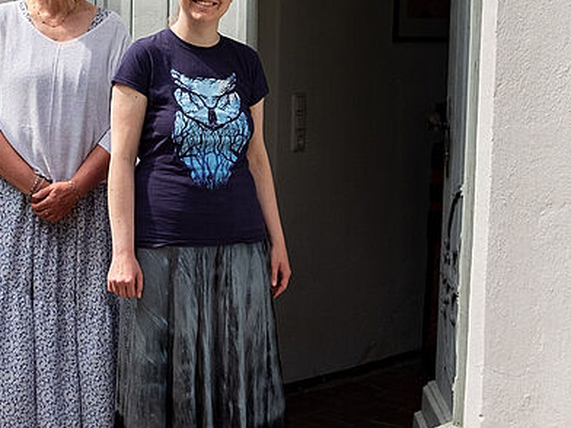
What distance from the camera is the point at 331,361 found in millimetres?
6312

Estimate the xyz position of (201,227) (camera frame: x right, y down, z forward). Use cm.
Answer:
(-26, 4, 422)

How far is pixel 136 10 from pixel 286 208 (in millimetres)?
1197

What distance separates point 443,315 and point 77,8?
1663mm

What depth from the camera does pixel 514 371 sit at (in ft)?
12.4

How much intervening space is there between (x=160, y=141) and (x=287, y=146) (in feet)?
5.73

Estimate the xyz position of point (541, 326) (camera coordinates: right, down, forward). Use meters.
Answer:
(0.69, 0.30, 3.73)

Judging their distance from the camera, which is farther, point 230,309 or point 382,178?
point 382,178

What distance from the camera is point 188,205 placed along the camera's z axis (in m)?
4.20

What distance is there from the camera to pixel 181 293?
4.26m

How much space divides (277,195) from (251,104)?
1635 mm

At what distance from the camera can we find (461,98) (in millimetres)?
4540

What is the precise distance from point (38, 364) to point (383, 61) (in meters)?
2.46

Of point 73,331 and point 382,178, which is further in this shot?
point 382,178

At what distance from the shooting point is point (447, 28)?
667 centimetres

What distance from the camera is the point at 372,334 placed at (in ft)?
21.3

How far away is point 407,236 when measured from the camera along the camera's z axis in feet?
21.6

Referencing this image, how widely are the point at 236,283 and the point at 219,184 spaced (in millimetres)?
334

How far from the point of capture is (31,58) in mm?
4291

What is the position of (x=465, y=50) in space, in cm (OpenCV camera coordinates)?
(59, -54, 451)
